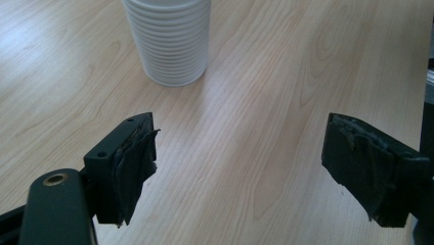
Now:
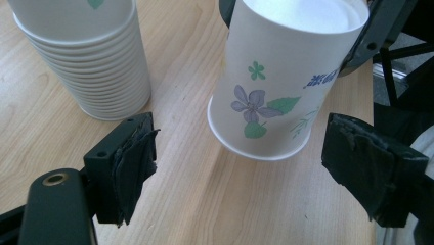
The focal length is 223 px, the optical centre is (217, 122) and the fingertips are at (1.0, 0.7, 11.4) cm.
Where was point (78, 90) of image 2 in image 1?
[148, 51]
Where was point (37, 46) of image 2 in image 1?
[125, 5]
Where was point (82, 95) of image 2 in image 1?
[150, 57]
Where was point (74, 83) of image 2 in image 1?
[146, 44]
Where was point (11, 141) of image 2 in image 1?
[90, 94]
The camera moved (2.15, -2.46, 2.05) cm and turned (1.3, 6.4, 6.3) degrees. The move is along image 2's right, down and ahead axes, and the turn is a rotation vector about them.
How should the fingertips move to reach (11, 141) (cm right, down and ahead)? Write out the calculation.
Same point in image 1: (90, 94)
Lens distortion: small
With the camera's turn undone = (90, 94) rotated by (-1.3, -6.4, -6.3) degrees = (53, 114)
Shift in x = 53 - 11 = 42 px
Pixels from centre = 53 - 217 = -164 px
Depth = (focal length · move right - pixels from centre · move ahead) / shift = (223 · 2.15 - (-164) · 2.05) / 42 = (479.45 - (-336.2)) / 42 = 815.65 / 42 = 19.4 cm
Right of the camera ≈ -18.1 cm
Down from the camera ≈ 1.7 cm
From the fingertips = (right, down, depth) - fingertips = (-18.1, 1.7, 19.4) - (1.0, 0.7, 11.4) = (-19.1, 1.0, 8.0) cm
If I closed now, would that point be between the fingertips? no
